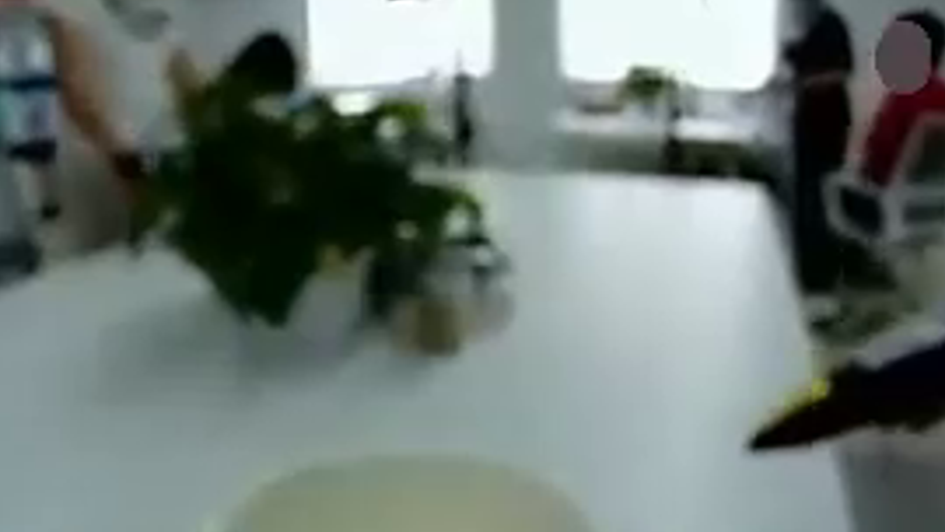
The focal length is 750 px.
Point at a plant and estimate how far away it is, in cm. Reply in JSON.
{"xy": [281, 187], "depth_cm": 71.5}
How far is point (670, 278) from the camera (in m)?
1.047
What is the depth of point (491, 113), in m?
5.334
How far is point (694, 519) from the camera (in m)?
0.489
